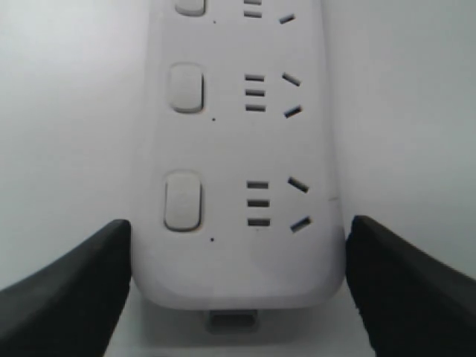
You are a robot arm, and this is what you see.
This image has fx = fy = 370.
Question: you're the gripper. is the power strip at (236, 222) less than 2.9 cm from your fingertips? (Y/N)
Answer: Y

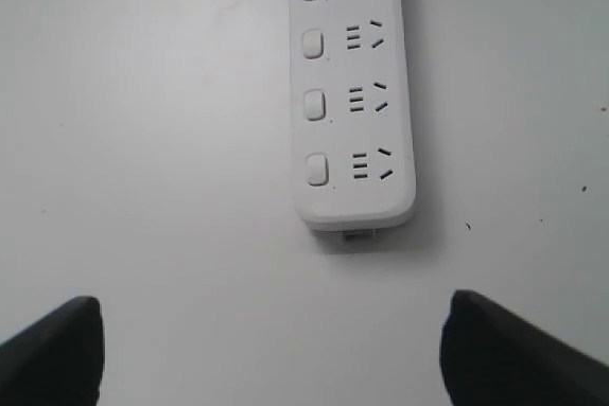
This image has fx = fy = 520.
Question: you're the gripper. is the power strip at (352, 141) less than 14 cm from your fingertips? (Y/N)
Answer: N

